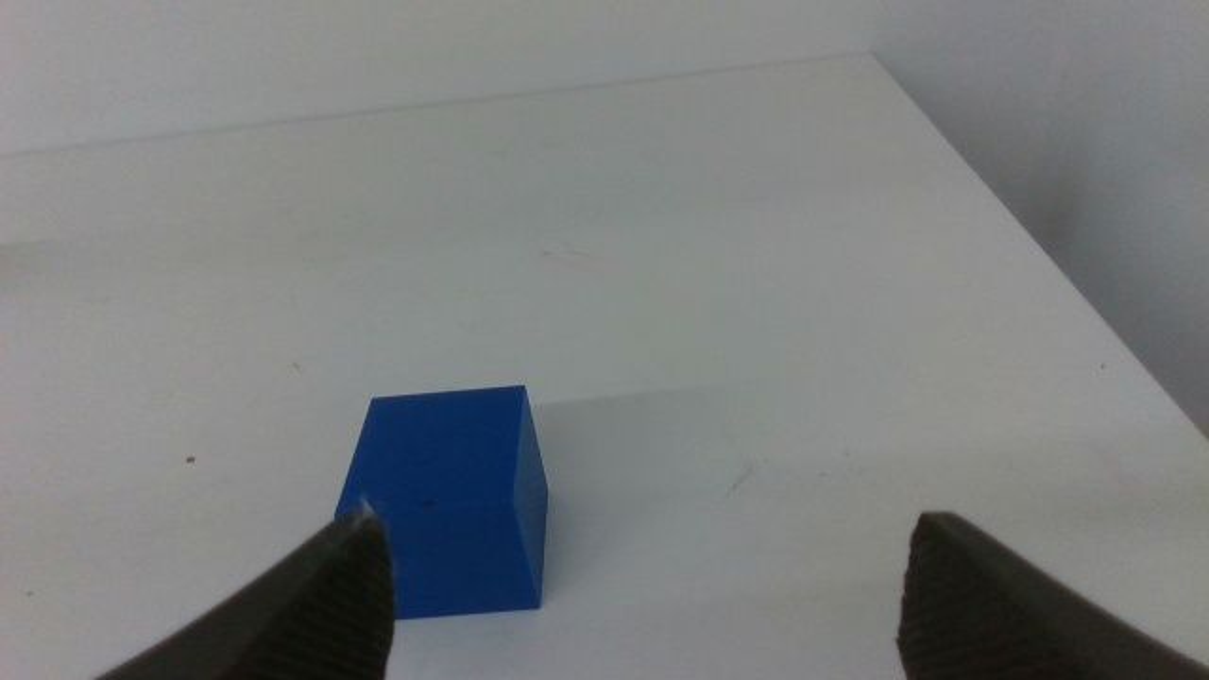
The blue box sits 24.8cm from the camera.
